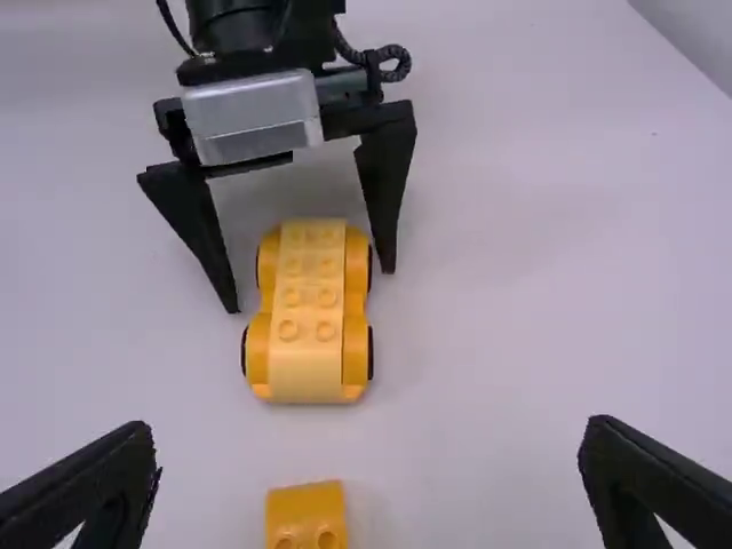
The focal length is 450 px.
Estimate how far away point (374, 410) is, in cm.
22.1
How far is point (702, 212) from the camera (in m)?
0.295
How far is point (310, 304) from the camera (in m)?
0.204
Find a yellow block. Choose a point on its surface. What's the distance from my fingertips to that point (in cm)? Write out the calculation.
Where the fingertips would meet: pixel (370, 444), depth ≈ 9.5 cm
Yellow block: pixel (305, 516), depth ≈ 17.7 cm
Ahead = object depth − fingertip depth = 17.7 − 9.5 = 8.2 cm
Right of the fingertips ≈ -2.5 cm
Down from the fingertips ≈ 5.9 cm
Distance = √(ahead² + right² + down²) = √(8.2² + (-2.5)² + 5.9²) = 10.4 cm
